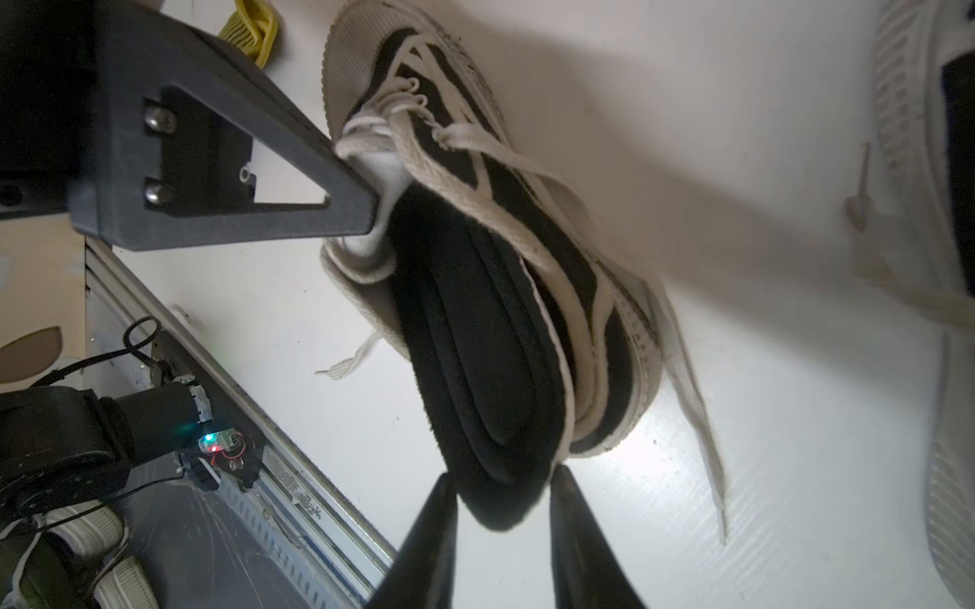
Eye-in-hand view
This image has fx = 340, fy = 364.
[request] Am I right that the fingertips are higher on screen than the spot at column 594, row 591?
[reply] yes
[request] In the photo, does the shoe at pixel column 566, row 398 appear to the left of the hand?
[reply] no
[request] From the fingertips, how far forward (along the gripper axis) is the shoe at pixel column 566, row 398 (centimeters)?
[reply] ~0.9 cm
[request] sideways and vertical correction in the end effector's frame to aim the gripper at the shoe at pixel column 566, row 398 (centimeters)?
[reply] right 1.9 cm, up 2.4 cm
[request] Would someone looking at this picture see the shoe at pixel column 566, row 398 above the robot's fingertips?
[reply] yes
